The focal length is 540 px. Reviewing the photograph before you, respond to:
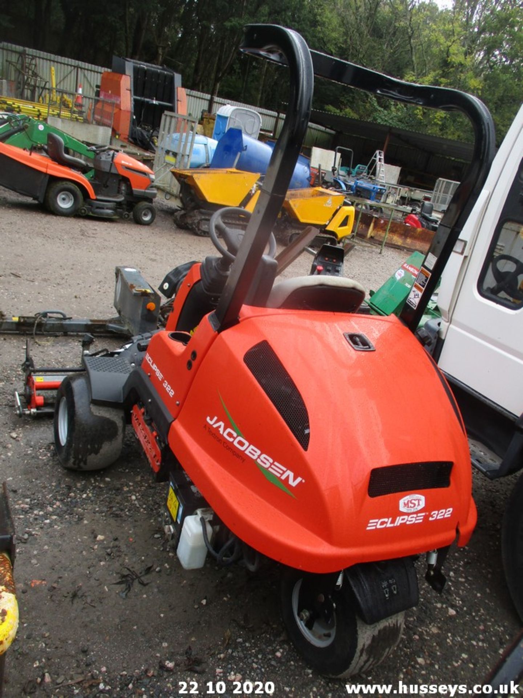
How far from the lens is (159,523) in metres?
2.77

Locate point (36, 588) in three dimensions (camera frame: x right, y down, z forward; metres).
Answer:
(-0.94, 1.00, 2.27)

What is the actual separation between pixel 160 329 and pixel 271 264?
8.11ft

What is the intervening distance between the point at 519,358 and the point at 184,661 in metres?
2.11

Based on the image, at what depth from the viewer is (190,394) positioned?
215 cm

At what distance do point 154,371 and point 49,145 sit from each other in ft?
22.7

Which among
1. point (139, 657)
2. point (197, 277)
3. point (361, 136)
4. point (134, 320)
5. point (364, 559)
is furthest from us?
point (361, 136)

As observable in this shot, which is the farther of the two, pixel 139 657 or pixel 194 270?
pixel 194 270

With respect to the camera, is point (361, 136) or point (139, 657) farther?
point (361, 136)

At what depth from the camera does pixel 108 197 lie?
8.80m

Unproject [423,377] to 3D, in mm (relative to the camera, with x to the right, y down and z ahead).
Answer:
(617, 109, 2066)

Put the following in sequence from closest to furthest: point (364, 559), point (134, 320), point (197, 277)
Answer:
point (364, 559), point (197, 277), point (134, 320)

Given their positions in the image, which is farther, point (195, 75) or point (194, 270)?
point (195, 75)

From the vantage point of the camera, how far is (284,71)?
25.0m

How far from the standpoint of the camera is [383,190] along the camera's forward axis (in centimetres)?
1608

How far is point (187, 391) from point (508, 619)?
2.01m

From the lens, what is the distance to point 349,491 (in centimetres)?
168

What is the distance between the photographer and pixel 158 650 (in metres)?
2.12

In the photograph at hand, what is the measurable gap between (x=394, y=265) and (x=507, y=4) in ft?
94.7

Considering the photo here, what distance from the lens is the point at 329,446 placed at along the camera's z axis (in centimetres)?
173

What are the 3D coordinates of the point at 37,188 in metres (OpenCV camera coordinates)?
(-3.31, -2.37, 8.02)

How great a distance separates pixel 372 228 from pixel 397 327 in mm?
11420

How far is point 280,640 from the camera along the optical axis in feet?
7.38
